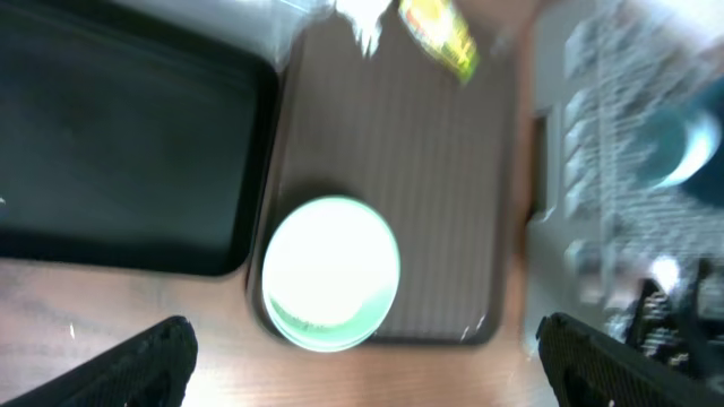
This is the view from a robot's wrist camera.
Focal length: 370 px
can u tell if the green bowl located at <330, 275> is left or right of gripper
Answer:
Left
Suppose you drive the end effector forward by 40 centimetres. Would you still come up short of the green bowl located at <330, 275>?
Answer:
No
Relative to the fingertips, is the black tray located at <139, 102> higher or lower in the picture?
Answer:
Higher
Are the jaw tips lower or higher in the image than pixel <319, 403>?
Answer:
Higher
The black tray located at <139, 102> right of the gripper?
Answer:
No
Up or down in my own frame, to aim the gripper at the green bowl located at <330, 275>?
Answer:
Down
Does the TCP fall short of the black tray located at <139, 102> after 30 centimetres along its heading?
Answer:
No
